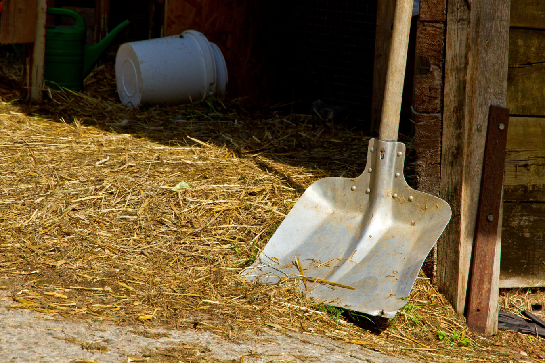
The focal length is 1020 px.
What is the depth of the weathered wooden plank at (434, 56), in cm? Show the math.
Edges: (431, 22), (427, 112)
Real span: about 35.3 cm
Span in the image = sqrt((431 - 427)^2 + (112 - 22)^2) = 90 px
Depth = focal length * real span / span in the image = 1020 * 35.3 / 90 = 400.1 cm
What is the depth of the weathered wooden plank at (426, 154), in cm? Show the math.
Edges: (428, 113), (428, 193)
Real span: about 32.0 cm
Span in the image = 193 - 113 = 80 px
Depth = focal length * real span / span in the image = 1020 * 32.0 / 80 = 408.0 cm
